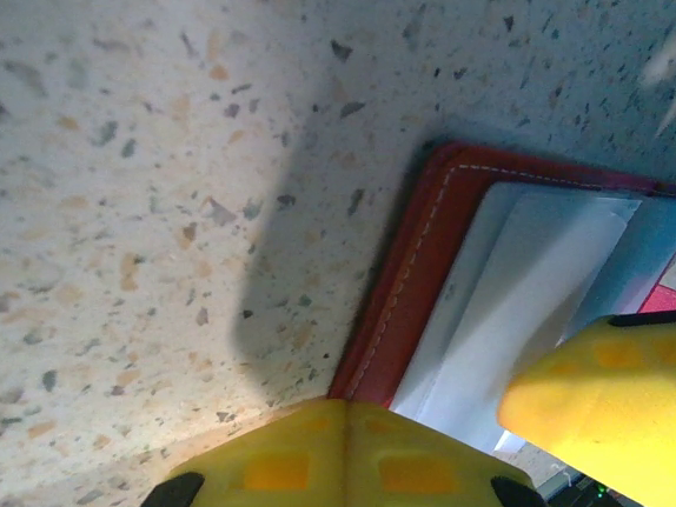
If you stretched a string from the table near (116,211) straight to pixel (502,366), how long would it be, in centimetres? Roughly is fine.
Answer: Straight line: 11 centimetres.
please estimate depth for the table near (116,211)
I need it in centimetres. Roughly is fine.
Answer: About 5 centimetres from the camera.
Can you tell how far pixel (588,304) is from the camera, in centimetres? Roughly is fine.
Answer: 14 centimetres from the camera.
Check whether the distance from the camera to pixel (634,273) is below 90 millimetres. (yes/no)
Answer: No.
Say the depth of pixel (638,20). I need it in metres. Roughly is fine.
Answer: The camera is 0.09 metres from pixel (638,20).
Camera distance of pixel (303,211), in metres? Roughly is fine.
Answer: Maybe 0.06 metres.
